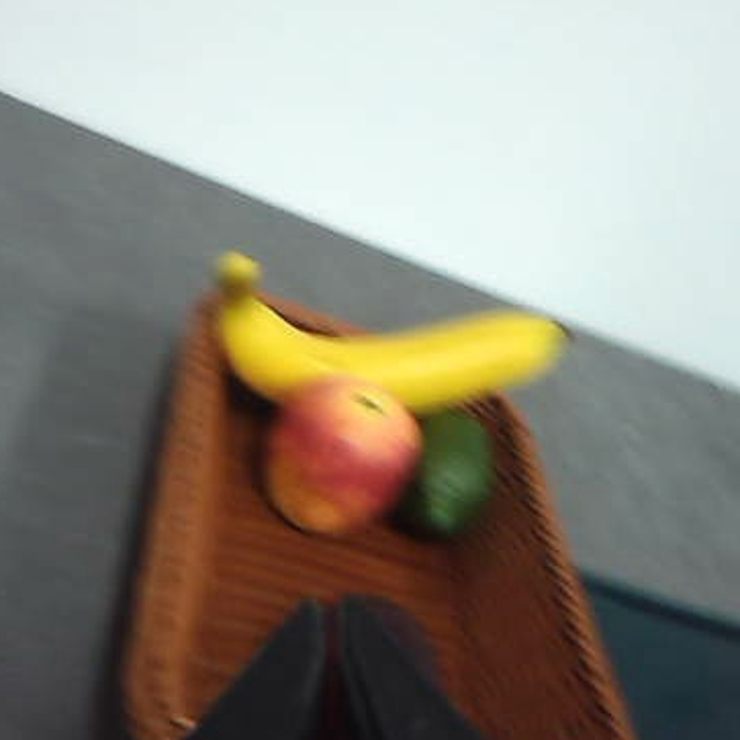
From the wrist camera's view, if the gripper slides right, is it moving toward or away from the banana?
Toward

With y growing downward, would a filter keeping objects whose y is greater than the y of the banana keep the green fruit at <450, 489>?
Yes

